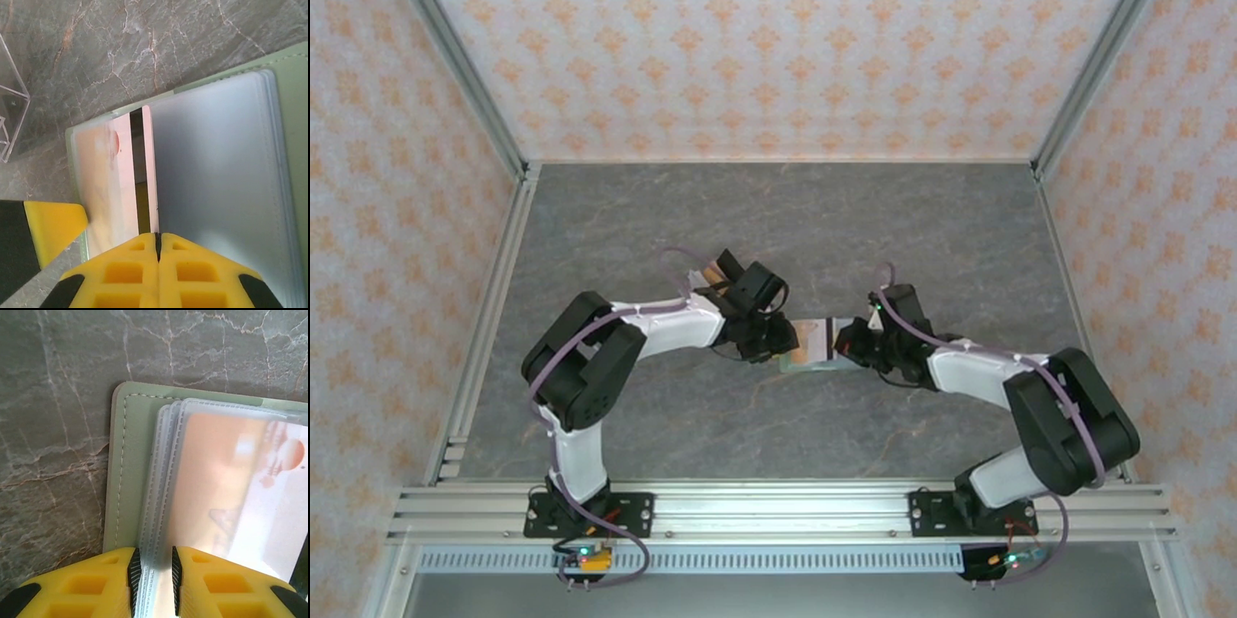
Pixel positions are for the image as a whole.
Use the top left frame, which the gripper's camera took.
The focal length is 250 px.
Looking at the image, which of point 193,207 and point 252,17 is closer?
point 252,17

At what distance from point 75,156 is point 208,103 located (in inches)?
4.34

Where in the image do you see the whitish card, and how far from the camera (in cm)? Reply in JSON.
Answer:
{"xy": [103, 186], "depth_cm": 15.1}

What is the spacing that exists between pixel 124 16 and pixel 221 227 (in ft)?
0.399

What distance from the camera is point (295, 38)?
0.276ft

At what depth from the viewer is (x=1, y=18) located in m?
0.258

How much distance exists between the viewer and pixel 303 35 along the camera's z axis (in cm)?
8.3

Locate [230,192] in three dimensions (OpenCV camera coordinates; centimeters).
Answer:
(3.2, 1.6, 10.4)

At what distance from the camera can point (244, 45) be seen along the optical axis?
0.315 ft

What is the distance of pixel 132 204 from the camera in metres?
0.127

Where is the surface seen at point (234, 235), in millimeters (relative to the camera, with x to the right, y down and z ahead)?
(34, 34, 104)

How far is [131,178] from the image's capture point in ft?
0.411

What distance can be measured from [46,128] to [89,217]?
0.087 meters

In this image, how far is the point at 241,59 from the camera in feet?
0.319

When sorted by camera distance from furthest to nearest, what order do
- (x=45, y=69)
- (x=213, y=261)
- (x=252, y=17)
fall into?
1. (x=45, y=69)
2. (x=252, y=17)
3. (x=213, y=261)

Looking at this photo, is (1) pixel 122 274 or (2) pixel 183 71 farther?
(2) pixel 183 71

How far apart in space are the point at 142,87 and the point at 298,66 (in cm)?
7.5

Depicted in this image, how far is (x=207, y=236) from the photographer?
0.369 feet
